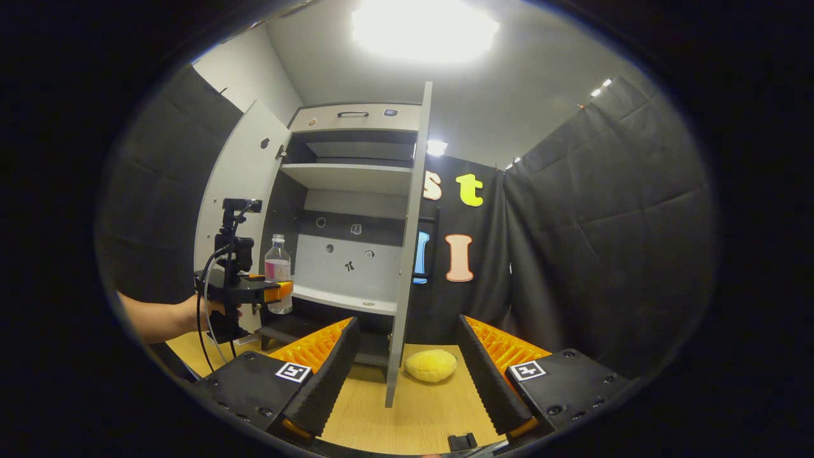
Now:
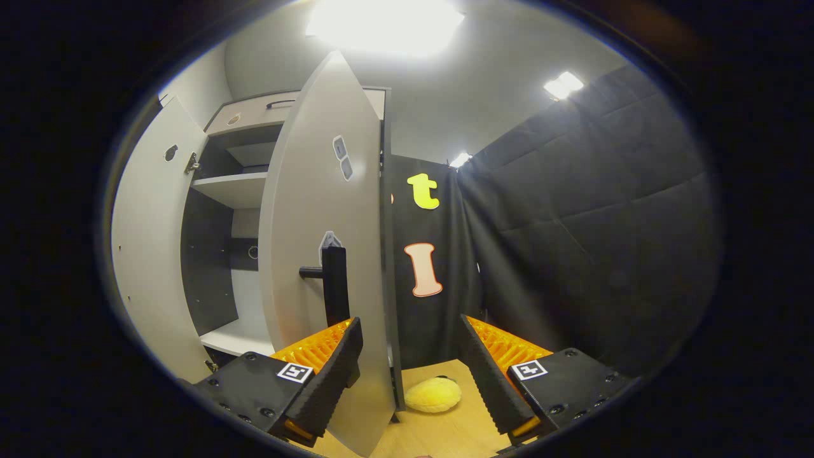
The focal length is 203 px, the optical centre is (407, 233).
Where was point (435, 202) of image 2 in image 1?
[479, 200]
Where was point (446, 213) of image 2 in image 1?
[489, 211]
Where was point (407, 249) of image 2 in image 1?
[447, 238]
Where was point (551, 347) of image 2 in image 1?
[552, 347]
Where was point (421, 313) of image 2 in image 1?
[450, 296]
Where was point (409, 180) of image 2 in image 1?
[458, 179]
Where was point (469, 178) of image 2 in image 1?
[512, 181]
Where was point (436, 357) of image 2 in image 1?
[451, 338]
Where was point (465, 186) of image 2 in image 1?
[508, 188]
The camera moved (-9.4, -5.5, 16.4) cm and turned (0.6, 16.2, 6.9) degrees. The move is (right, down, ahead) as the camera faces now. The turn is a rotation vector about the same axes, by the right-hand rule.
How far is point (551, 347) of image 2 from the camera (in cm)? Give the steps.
In image 1: (552, 347)
Lens distortion: too large to triangulate
Estimated depth ~ 60.5 cm
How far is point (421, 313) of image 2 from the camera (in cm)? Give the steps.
In image 1: (450, 296)
Lens distortion: too large to triangulate
Estimated depth ~ 95.0 cm
